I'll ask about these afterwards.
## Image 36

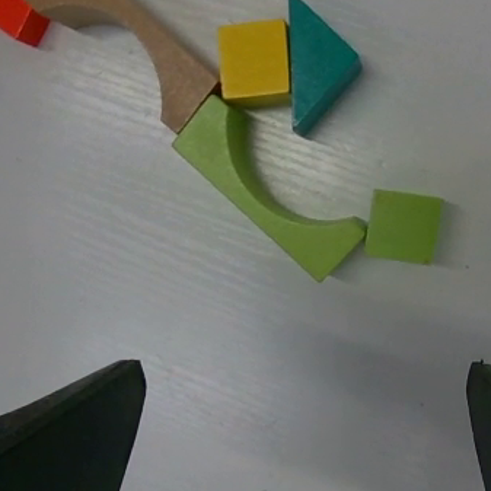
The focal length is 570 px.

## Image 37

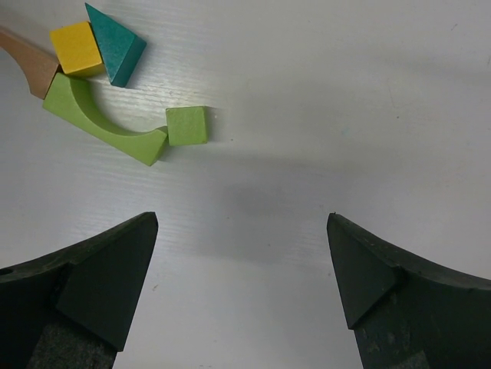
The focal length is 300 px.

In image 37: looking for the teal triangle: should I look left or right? left
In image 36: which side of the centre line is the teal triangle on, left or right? right
